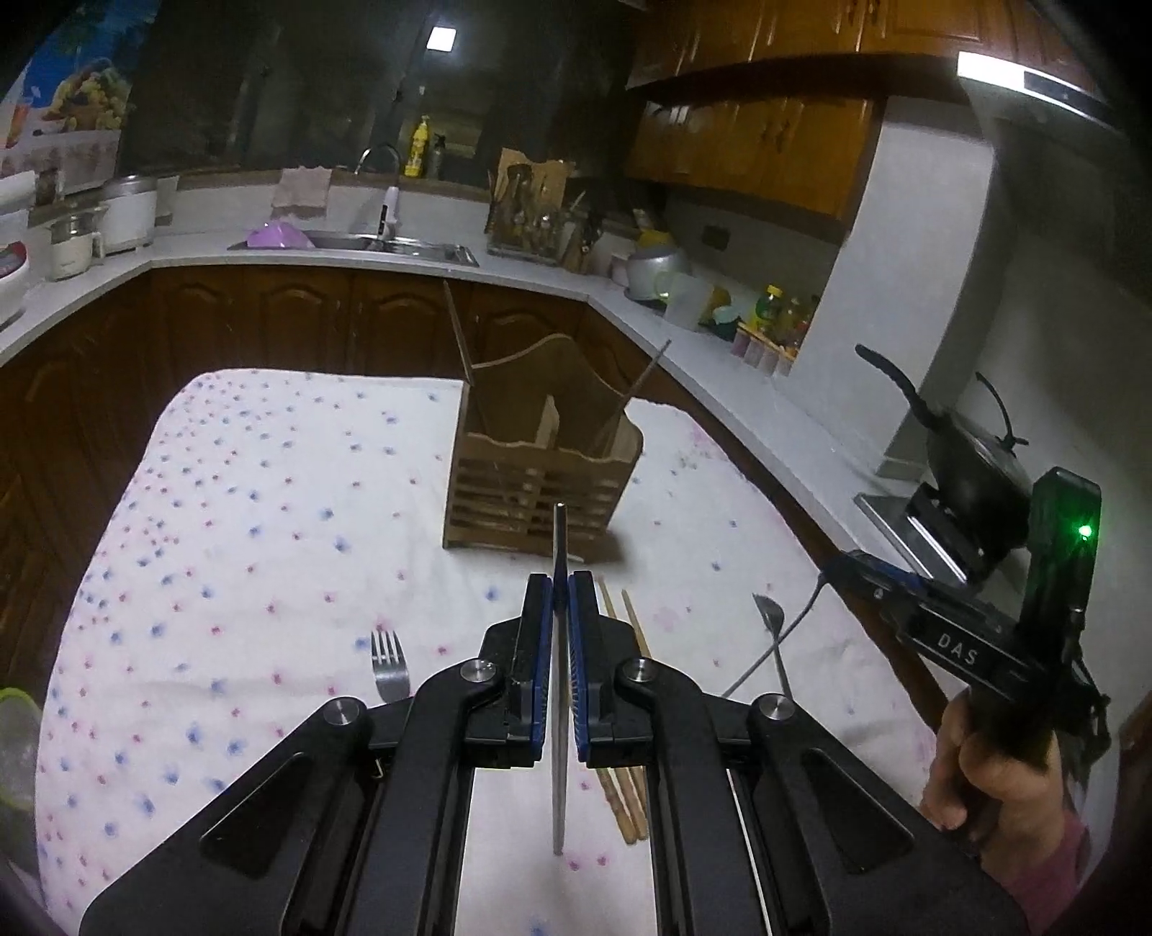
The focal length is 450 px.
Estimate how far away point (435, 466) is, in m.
0.466
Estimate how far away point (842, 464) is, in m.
0.700
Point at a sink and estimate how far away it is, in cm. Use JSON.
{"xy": [375, 240], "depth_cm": 134.9}
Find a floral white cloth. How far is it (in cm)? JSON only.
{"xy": [252, 519], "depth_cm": 32.6}
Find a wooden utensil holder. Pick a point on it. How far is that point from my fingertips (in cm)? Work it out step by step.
Where the fingertips would meet: at (553, 588), depth ~ 13.1 cm
Wooden utensil holder: at (541, 474), depth ~ 34.9 cm
Ahead = object depth - fingertip depth = 34.9 - 13.1 = 21.8 cm
Right of the fingertips ~ -1.0 cm
Down from the fingertips ~ -3.3 cm
Straight-line distance = sqrt(ahead**2 + right**2 + down**2) = sqrt(21.8**2 + (-1.0)**2 + (-3.3)**2) = 22.1 cm
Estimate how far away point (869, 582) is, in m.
0.174
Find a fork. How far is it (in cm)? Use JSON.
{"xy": [389, 659], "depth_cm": 27.2}
